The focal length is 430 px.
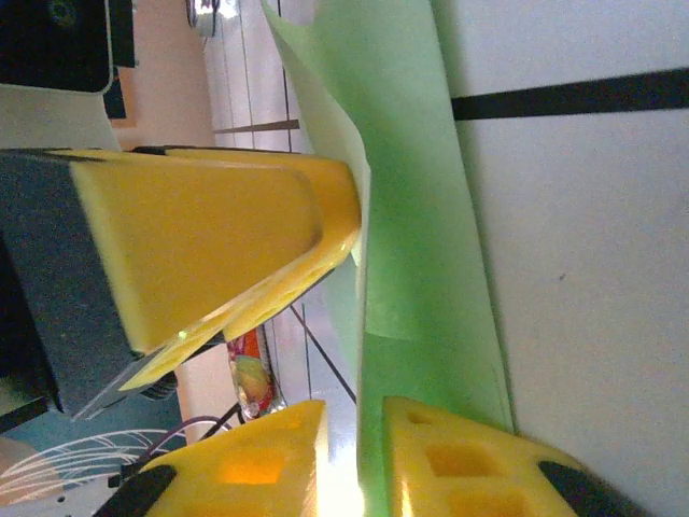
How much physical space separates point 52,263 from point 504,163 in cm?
8.3

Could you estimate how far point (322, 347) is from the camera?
0.640 ft

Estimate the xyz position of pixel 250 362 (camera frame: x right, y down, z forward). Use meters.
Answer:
(-0.080, 0.085, 0.363)

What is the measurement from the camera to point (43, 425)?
625 millimetres

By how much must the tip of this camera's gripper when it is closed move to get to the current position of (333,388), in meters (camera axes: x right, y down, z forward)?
(-0.007, 0.021, 0.094)

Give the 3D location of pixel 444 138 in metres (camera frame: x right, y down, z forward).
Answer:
(0.019, -0.024, 0.081)

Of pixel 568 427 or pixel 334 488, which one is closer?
pixel 568 427

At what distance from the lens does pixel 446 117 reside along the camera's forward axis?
3.12 inches

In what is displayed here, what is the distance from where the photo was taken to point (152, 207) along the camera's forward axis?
0.236ft

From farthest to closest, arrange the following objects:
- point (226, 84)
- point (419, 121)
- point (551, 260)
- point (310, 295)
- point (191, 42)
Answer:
point (191, 42), point (226, 84), point (310, 295), point (419, 121), point (551, 260)

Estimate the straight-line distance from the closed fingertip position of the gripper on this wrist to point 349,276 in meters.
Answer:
0.059

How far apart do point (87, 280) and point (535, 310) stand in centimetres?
7.6

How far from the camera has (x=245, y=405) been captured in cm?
37.0

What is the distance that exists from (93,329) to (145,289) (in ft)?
0.053

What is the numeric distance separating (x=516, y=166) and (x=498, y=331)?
2.9cm

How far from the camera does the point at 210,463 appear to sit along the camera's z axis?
68 millimetres

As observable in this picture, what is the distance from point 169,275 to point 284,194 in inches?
0.96

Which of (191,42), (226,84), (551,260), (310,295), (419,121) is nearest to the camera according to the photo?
(551,260)

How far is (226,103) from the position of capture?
15.21 inches

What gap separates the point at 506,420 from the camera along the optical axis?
0.076 metres

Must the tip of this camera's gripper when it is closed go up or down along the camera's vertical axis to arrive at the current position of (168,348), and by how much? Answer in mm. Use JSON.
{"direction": "up", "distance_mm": 19}

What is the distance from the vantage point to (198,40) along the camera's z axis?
1.838 feet

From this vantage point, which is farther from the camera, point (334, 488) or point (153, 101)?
point (153, 101)

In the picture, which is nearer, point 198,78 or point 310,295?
point 310,295

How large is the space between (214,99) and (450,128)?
0.468 m

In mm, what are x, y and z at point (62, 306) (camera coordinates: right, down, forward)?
(-54, 8, 81)

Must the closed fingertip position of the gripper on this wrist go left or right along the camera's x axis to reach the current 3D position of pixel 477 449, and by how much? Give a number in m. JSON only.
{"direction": "right", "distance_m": 0.020}
